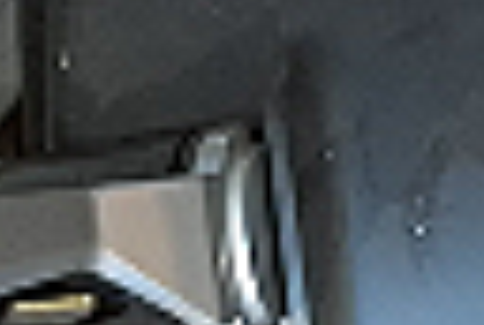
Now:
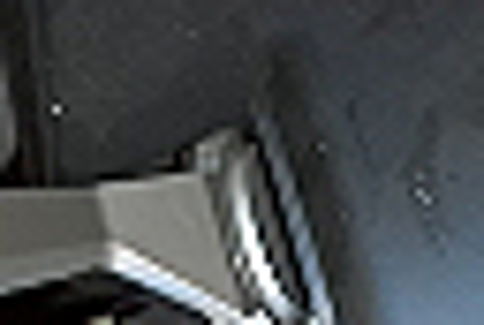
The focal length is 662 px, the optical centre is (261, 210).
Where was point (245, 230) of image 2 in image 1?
[236, 237]
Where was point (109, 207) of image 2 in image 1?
[103, 214]
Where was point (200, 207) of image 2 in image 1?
[194, 214]
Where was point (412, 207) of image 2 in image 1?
[405, 233]
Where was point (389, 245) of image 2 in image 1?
[376, 266]
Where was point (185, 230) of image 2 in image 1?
[175, 238]
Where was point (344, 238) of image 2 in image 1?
[332, 250]
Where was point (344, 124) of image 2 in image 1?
[352, 137]
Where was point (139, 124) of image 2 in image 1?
[147, 94]
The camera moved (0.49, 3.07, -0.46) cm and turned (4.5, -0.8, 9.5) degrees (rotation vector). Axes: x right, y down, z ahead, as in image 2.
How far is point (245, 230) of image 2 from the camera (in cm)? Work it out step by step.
Same point in image 1: (236, 237)
Lens distortion: small
Without the rotation = (236, 237) rotated by (-4.5, 0.8, -9.5) degrees = (254, 292)
Shift in y = 292 − 230 = 62 px
Pixels from centre = 292 − 210 = 82 px
Depth = (focal length × move down − pixels from centre × move ahead) / shift = (662 × 3.07 − 82 × (-0.46)) / 62 = (2032.34 − (-37.72)) / 62 = 2070.06 / 62 = 33.4 cm
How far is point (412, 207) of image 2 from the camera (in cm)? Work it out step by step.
Same point in image 1: (405, 233)
Lens distortion: small
Without the rotation = (405, 233) rotated by (-4.5, 0.8, -9.5) degrees = (421, 260)
Shift in y = 260 − 207 = 53 px
Pixels from centre = 260 − 210 = 50 px
Depth = (focal length × move down − pixels from centre × move ahead) / shift = (662 × 3.07 − 50 × (-0.46)) / 53 = (2032.34 − (-23)) / 53 = 2055.34 / 53 = 38.8 cm
